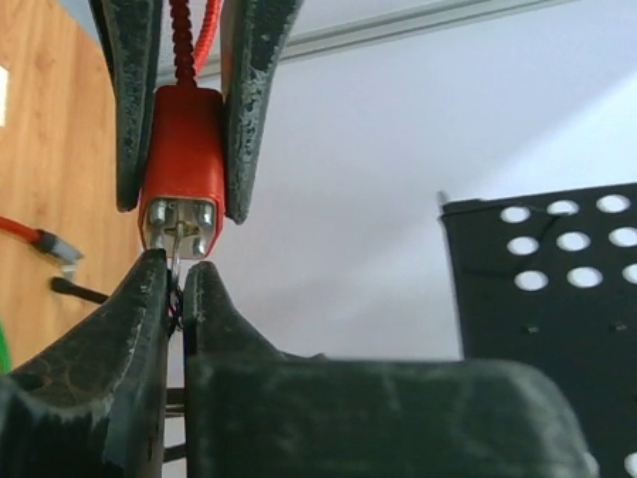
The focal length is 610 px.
How far back from the lens is pixel (82, 97)?

30.1in

Distance between pixel (501, 152) and pixel (471, 175) please

1.9in

the depth at pixel (447, 326)?

31.3in

Please report the distance between the lens and pixel (501, 152).

33.5in

what is distance between pixel (576, 94) and pixel (331, 352)

18.3in

closest to cam between pixel (331, 352) and pixel (63, 239)?

pixel (63, 239)

What is the distance between the camera and pixel (471, 175)?

33.5in

Estimate the distance from the camera to pixel (576, 94).

33.7in

